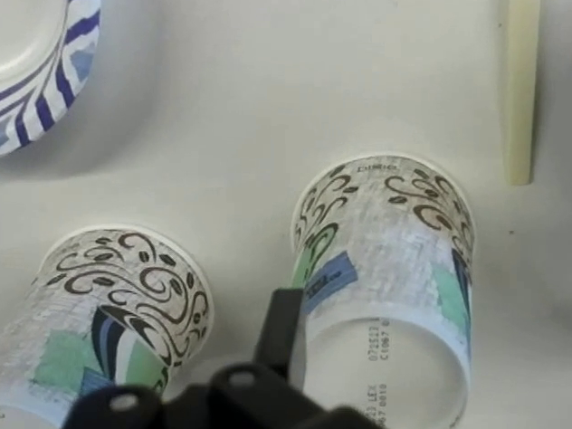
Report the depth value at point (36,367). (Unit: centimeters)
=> 24.7 cm
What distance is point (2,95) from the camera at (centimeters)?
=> 29.7 cm
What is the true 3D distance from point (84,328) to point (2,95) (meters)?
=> 0.107 m
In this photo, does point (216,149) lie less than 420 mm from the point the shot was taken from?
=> yep
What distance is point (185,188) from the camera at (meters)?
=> 0.317 m
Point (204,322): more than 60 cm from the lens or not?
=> nope
